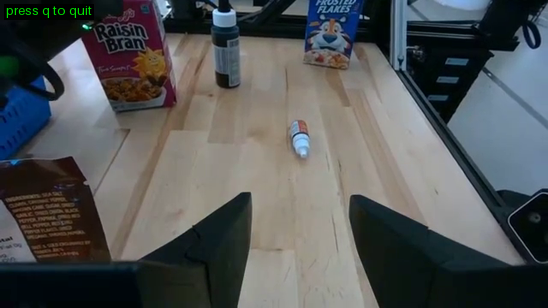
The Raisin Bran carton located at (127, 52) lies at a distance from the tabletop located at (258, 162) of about 0.179 m.
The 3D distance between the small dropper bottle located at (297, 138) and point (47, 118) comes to 0.279 m.
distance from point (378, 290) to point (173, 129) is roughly 0.283 m
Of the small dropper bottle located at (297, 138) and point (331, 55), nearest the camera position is the small dropper bottle located at (297, 138).
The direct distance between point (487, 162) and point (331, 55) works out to 1.530 m.
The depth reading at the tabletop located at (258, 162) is 0.284 m.
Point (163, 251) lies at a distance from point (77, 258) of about 0.105 m.
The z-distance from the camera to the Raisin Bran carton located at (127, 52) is 0.286 m.
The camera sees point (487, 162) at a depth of 1.505 m.
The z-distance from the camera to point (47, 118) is 0.306 m.
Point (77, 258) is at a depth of 0.134 m.
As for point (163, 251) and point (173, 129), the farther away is point (173, 129).
